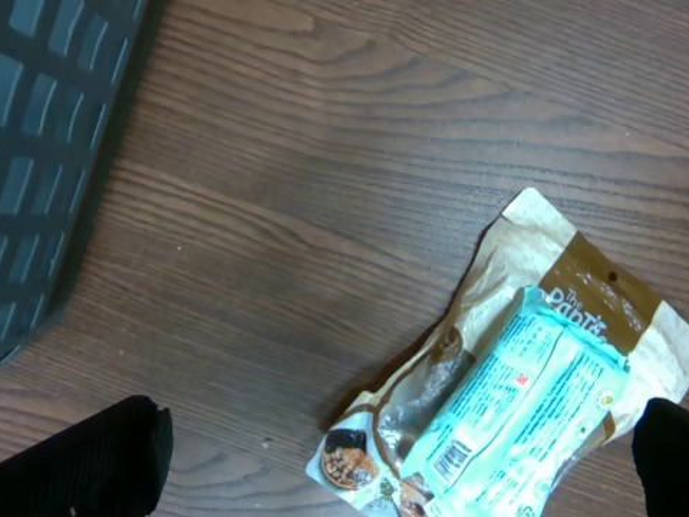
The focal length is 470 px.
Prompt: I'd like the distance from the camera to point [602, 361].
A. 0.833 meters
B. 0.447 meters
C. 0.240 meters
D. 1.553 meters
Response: C. 0.240 meters

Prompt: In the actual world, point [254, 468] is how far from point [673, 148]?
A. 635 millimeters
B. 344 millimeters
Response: B. 344 millimeters

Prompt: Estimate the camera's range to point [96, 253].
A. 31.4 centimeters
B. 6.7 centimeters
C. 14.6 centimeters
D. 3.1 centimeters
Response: A. 31.4 centimeters

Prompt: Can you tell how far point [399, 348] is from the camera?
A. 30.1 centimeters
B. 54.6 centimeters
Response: A. 30.1 centimeters

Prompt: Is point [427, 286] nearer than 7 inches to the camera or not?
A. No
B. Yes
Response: A. No

